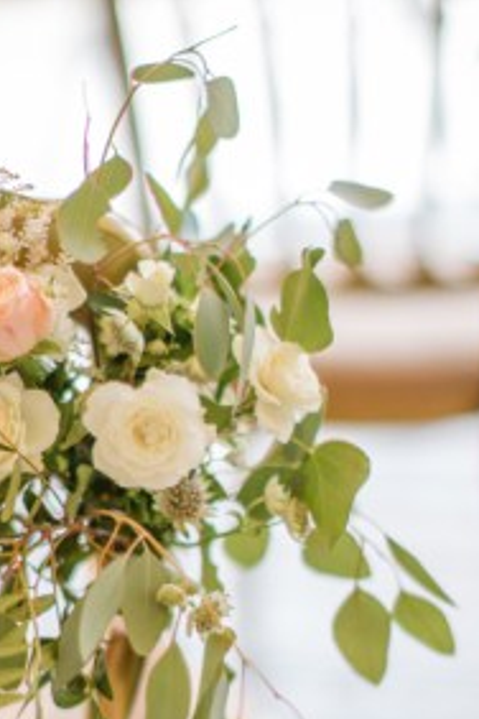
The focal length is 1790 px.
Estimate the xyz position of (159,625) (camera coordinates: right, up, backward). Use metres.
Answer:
(-0.04, -0.14, -0.90)

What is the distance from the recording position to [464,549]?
2936mm

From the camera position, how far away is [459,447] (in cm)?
340

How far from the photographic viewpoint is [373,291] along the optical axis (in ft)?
7.40

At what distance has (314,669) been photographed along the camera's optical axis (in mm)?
2526

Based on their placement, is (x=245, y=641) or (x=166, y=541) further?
(x=245, y=641)

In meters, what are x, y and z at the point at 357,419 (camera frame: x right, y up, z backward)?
(0.14, -0.07, -2.04)

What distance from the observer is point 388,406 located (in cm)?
203

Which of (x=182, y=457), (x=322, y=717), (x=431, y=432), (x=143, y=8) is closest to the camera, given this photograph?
(x=182, y=457)

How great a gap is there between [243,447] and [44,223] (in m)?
0.19

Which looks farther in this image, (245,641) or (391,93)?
(391,93)

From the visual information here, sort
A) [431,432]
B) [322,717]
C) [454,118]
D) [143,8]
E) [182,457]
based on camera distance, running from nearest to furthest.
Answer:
[182,457] → [322,717] → [431,432] → [454,118] → [143,8]

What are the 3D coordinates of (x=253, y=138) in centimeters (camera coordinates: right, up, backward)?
(4, 69, -568)

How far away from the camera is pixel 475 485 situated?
127 inches

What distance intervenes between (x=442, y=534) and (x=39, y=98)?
3697 millimetres

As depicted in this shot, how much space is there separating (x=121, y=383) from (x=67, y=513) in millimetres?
81

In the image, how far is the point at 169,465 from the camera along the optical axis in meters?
0.89

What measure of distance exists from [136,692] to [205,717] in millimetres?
117

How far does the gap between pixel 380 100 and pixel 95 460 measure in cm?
529

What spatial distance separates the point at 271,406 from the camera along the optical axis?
3.09ft

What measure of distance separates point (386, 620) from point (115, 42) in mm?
1347

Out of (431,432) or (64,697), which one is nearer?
(64,697)

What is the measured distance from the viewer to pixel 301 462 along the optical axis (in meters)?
0.97
